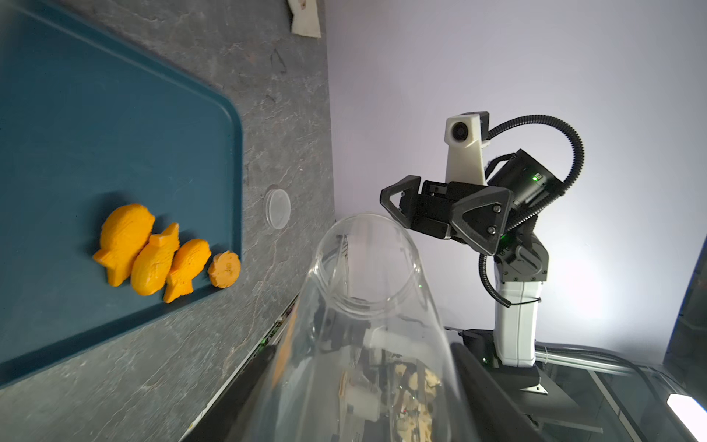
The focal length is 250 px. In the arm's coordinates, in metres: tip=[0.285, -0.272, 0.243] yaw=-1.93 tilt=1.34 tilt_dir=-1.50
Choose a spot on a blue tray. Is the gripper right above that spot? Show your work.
Blue tray: pixel (116, 132)
Spot straight below the gripper: (5, 304)
Offset right in the picture ≈ 0.057 m
Offset up in the picture ≈ 0.110 m
Picture right, in the arm's axes = (cos(yaw), sin(yaw)) = (cos(-1.93), sin(-1.93)) = (-0.352, -0.936)
Picture up, in the arm's axes = (-sin(yaw), cos(yaw)) = (0.936, -0.352)
Move = offset right * picture right + offset up * picture up = 0.057 * (-0.352, -0.936) + 0.110 * (0.936, -0.352) = (0.083, -0.092) m
Target = tip + move = (0.285, -0.272) + (0.083, -0.092) = (0.368, -0.364) m
Length of the move = sqrt(0.083^2 + (-0.092)^2) = 0.124 m
Lined up (within 0.02 m)? 0.124 >= 0.02, so no
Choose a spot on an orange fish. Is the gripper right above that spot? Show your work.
Orange fish: pixel (126, 231)
Spot straight below the gripper: (5, 304)
Offset right in the picture ≈ 0.052 m
Offset up in the picture ≈ 0.038 m
Picture right, in the arm's axes = (cos(yaw), sin(yaw)) = (cos(-1.93), sin(-1.93)) = (-0.352, -0.936)
Picture up, in the arm's axes = (-sin(yaw), cos(yaw)) = (0.936, -0.352)
Move = offset right * picture right + offset up * picture up = 0.052 * (-0.352, -0.936) + 0.038 * (0.936, -0.352) = (0.017, -0.062) m
Target = tip + move = (0.285, -0.272) + (0.017, -0.062) = (0.302, -0.334) m
Length of the move = sqrt(0.017^2 + (-0.062)^2) = 0.064 m
Lined up (within 0.02 m)? 0.064 >= 0.02, so no
